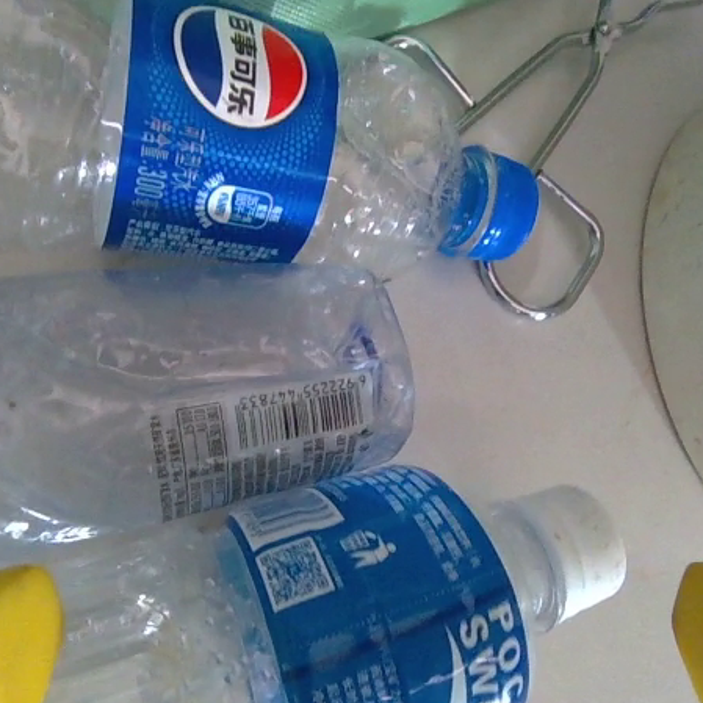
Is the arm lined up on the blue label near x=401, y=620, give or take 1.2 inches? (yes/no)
yes
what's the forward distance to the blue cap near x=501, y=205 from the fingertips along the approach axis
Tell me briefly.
3.9 inches from the fingertips.
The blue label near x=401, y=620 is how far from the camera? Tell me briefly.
4.2 inches or so.
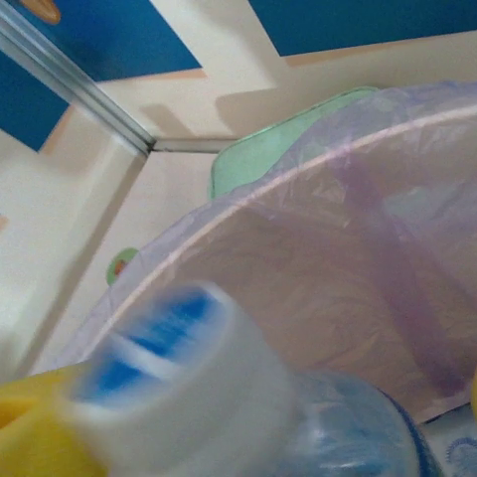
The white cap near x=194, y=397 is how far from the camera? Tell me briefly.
2.7 inches or so.
